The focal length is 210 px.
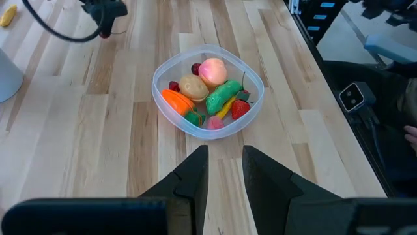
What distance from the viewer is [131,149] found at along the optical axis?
329mm

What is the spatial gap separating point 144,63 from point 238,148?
10.08 inches

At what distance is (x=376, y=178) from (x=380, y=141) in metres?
0.07

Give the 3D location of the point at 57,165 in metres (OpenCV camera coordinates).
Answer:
(-0.221, 0.066, 0.303)

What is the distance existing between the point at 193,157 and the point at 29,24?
56.9cm

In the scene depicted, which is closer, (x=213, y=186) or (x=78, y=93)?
(x=213, y=186)

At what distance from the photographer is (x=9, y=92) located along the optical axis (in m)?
0.35

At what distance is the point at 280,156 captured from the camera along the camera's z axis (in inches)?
14.03

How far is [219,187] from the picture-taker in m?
0.32

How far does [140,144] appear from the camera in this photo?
33.6 cm

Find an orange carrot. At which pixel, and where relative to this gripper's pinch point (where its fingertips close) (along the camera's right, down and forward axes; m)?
(176, 102), offset (-0.063, -0.046, 0.228)

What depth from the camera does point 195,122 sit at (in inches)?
13.39

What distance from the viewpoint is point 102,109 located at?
0.36 metres

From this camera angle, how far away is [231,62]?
0.43 metres

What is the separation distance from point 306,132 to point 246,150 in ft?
1.09

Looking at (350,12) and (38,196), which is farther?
(350,12)

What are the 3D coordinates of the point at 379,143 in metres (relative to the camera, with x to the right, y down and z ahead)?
(0.306, 0.042, 0.377)

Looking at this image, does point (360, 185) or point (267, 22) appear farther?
point (267, 22)
